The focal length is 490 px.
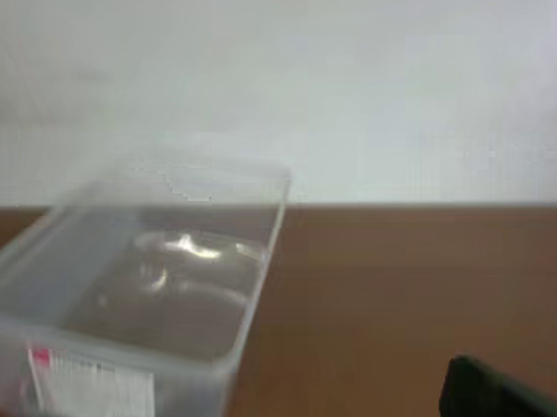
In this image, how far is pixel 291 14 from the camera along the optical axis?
57.8cm

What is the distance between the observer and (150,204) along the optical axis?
0.635 meters

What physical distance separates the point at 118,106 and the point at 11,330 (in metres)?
0.363

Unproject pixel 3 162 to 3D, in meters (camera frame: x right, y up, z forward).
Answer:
(-0.336, 0.057, 0.562)

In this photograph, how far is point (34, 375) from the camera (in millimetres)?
285

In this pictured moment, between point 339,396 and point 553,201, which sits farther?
point 553,201

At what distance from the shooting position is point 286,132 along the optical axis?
0.643m

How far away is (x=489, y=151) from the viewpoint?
2.413 feet

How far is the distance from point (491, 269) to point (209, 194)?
35.0 cm

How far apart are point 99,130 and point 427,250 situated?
422mm

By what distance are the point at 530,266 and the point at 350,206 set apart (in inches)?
8.87

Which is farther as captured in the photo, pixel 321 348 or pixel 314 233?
pixel 314 233

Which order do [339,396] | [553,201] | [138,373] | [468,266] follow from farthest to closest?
[553,201] > [468,266] > [339,396] > [138,373]

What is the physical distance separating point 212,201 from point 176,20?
0.235 metres

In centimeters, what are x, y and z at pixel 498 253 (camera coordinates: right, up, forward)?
(26.3, -5.4, 63.1)

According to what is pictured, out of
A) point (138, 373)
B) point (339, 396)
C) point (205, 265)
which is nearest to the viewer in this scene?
point (138, 373)

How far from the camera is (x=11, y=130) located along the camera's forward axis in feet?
1.799

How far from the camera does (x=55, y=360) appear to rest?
0.891 ft

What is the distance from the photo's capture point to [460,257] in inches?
24.06

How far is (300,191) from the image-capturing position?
2.254 feet

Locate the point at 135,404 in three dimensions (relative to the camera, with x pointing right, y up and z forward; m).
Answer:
(-0.084, -0.116, 0.280)

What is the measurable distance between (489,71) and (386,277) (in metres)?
0.323

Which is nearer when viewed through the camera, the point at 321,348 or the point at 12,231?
the point at 321,348
